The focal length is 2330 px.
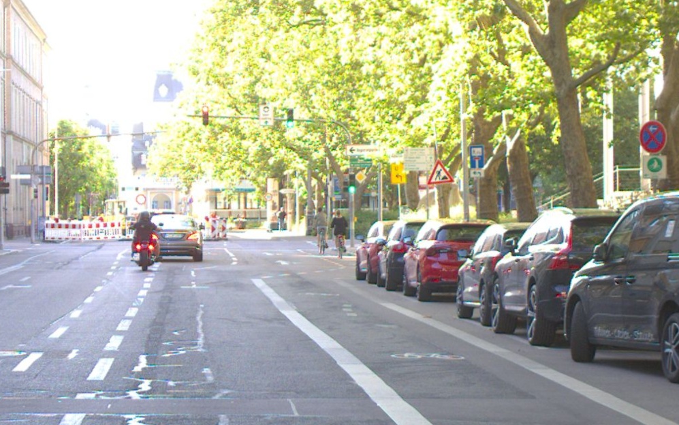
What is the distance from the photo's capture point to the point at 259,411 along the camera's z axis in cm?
1718

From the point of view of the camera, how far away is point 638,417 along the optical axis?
1729cm

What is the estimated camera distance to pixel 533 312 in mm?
30347

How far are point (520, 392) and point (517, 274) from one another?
11.5 metres

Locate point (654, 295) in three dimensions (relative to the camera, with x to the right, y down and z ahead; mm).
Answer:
(2978, 778, 22256)

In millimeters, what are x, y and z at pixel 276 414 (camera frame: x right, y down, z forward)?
(-454, 1439, 16785)

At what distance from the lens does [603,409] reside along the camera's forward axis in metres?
17.8

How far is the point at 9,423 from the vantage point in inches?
625

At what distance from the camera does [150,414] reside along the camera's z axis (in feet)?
54.8

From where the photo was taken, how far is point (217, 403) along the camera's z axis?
58.4 ft

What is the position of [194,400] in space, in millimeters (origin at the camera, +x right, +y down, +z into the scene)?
(-1128, 1442, 18074)

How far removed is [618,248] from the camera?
24.1 m

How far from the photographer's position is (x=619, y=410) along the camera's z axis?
58.7ft
